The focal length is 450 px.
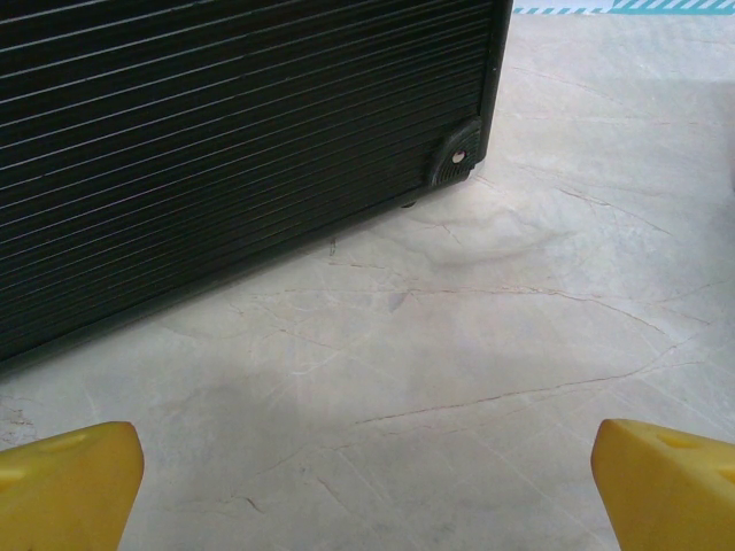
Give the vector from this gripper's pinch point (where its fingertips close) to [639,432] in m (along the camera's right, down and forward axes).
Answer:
(0.050, -0.007, -0.012)

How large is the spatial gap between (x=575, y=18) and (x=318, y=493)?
0.370 meters

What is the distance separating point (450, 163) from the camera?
188 mm

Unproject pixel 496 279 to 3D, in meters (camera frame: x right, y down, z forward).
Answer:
(0.056, 0.001, 0.185)

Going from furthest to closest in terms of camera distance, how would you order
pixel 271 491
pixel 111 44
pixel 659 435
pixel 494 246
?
pixel 494 246 → pixel 271 491 → pixel 111 44 → pixel 659 435

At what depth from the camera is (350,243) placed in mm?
202

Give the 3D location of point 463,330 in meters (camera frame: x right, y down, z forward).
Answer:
(0.039, 0.020, 0.171)

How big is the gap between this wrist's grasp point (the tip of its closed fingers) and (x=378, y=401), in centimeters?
6.3

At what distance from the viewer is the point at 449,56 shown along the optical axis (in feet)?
0.504

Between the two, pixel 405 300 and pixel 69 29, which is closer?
pixel 69 29

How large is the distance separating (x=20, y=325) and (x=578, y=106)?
0.290 m

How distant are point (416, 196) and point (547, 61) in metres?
0.178

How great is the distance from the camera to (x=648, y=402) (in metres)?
0.149

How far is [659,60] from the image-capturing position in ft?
0.948

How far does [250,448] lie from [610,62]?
1.029 ft

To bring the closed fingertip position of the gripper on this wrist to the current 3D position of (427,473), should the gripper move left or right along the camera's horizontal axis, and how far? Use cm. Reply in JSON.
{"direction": "right", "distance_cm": 2.0}

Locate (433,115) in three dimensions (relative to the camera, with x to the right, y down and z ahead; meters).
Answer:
(0.027, -0.061, 0.169)

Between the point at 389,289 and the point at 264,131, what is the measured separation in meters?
0.079

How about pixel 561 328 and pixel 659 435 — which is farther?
pixel 561 328

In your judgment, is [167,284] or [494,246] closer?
[167,284]

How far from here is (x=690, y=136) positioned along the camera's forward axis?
0.777 ft

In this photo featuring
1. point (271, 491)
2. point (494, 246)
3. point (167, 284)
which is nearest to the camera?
point (271, 491)

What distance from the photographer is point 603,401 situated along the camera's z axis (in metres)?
0.150

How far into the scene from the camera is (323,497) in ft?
0.447

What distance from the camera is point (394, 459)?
14.2 centimetres

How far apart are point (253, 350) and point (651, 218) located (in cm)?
18.2

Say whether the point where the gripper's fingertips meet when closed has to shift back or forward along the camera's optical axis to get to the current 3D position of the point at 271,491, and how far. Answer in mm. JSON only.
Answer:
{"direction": "forward", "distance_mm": 45}
